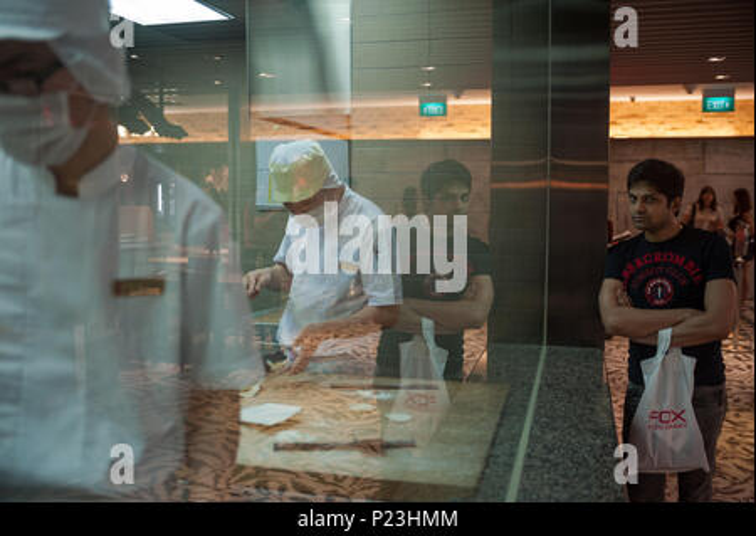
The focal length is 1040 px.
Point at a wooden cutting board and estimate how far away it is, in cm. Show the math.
Location: (368, 417)
Edge pixels: (241, 427), (493, 430)
Span in pixels = sqrt((493 - 241)^2 + (430 - 427)^2) = 252 px
True span ≈ 76.1 cm
Distance from the camera = focal length * true span / span in pixels = 1040 * 76.1 / 252 = 314.1 cm
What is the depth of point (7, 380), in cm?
258.7
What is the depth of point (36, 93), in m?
2.56
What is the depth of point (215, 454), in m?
2.85
